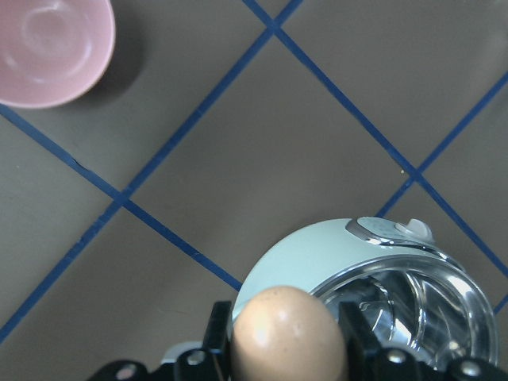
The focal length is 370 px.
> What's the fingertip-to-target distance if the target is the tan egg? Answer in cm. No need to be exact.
~3 cm.
